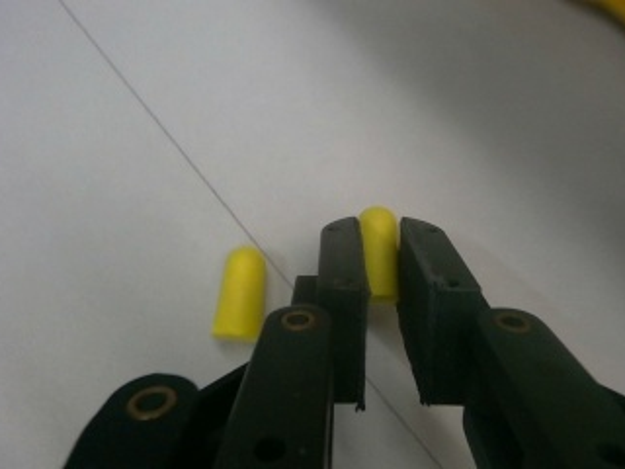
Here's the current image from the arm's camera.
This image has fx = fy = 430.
farther item, the point at (209, 47) vs the point at (124, 221): point at (209, 47)
the point at (202, 32) observed depth (centimetres): 15.3
sensor-to-point at (399, 45) distance (centimetres): 14.5
the point at (338, 110) camera depth (centimetres): 13.8
